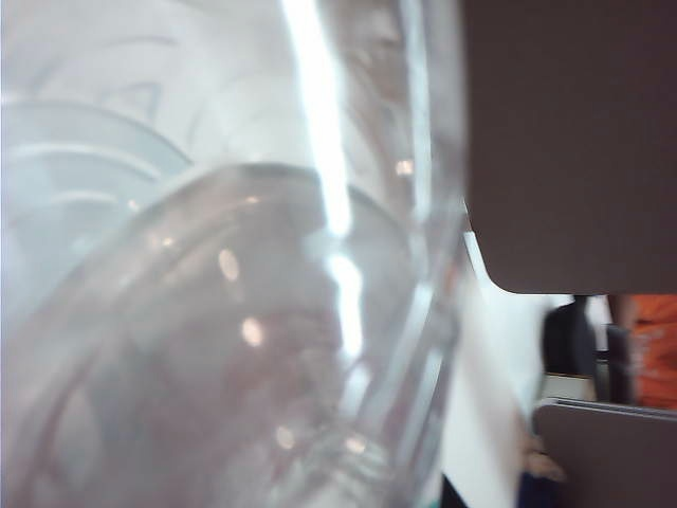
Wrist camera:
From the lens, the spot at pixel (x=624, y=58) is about 15 in away.
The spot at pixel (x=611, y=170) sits 17 in from the camera.
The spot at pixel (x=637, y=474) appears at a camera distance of 26 in.
